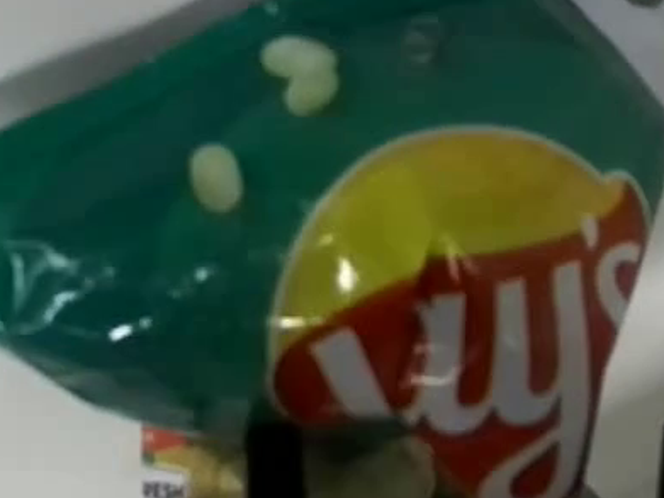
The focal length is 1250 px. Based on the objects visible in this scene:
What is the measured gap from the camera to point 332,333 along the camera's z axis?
15.3 cm

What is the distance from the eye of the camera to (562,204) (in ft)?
0.530

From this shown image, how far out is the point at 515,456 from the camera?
16.7 centimetres

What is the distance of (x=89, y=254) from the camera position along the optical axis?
5.69 inches

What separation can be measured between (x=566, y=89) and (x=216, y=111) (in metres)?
0.046

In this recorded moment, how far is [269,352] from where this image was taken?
15.2 cm

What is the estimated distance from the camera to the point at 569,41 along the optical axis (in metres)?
0.166

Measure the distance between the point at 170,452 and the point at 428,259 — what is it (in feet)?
0.151

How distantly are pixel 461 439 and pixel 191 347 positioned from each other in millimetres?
39

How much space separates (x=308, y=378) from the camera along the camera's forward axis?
155mm

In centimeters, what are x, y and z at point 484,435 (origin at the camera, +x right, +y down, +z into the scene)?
(2.0, 2.5, 16.5)

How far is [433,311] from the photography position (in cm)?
15.7

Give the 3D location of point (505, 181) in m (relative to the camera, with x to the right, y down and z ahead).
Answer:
(0.021, -0.008, 0.158)

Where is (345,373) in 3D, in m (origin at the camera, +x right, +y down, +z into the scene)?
(0.002, 0.016, 0.156)

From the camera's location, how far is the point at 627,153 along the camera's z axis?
0.167 m
